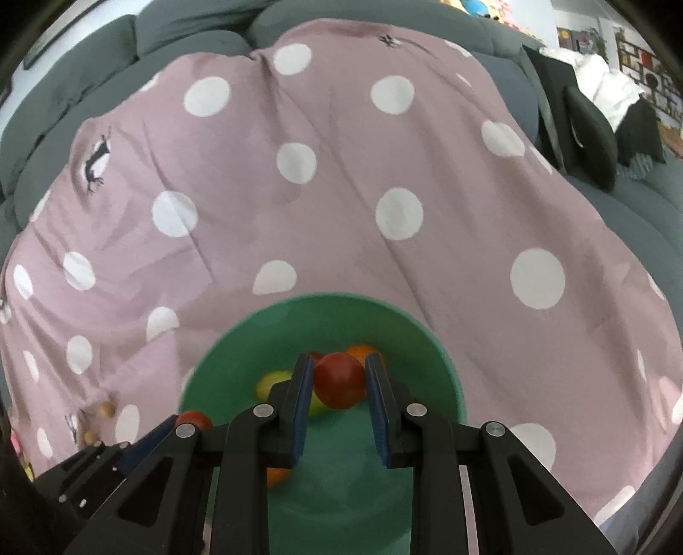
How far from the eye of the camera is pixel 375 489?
16.5cm

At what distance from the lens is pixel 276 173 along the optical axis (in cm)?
35.1

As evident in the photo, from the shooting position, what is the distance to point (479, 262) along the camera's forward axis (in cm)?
27.4

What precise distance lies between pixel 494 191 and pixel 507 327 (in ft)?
0.53

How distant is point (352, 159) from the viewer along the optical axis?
1.115ft

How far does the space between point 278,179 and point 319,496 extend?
0.39 meters

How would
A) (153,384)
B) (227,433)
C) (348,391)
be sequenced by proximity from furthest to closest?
(153,384)
(348,391)
(227,433)

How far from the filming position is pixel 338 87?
30.6 centimetres

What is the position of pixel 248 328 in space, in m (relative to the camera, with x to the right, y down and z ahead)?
(-0.080, 0.032, 0.220)

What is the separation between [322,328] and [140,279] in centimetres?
30.0

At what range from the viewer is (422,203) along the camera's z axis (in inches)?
12.20

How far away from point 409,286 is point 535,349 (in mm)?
168

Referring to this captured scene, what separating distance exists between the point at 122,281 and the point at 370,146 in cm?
41.9

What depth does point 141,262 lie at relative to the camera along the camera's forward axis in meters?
0.30

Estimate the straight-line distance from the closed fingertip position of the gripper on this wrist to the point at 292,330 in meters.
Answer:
0.12

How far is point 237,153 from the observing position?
0.31 metres

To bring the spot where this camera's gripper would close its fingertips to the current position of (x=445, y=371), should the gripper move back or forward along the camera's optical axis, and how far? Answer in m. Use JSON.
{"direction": "forward", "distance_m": 0.022}

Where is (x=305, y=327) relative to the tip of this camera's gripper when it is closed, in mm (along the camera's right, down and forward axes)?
(-33, -5, 108)

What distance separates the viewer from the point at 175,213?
0.987 ft

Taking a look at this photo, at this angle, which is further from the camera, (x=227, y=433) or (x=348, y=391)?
(x=348, y=391)

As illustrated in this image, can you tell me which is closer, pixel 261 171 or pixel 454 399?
pixel 454 399

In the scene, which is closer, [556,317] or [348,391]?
[348,391]

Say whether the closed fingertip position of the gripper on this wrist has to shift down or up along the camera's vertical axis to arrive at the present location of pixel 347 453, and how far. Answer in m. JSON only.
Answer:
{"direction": "down", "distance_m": 0.100}

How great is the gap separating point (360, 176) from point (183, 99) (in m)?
0.29

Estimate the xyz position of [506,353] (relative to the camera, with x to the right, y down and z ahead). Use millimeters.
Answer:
(173, 63, 230)

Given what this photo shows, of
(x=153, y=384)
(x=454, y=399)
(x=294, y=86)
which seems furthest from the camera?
(x=294, y=86)

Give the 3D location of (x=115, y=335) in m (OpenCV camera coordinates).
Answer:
(-0.382, 0.073, 0.324)
